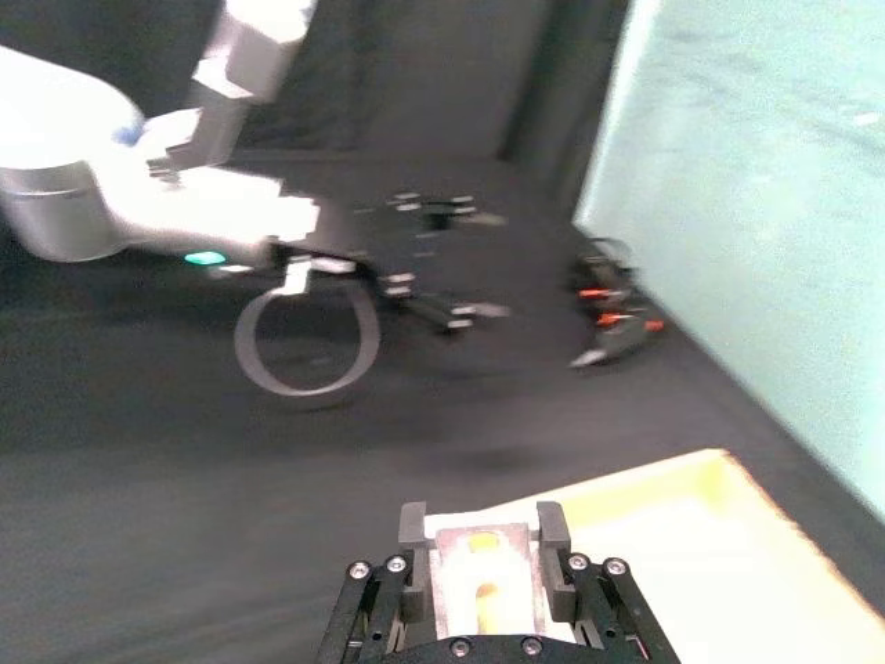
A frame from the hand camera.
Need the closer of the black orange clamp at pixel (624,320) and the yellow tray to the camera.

the yellow tray

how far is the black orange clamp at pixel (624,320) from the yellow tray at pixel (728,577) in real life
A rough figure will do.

about 9 inches

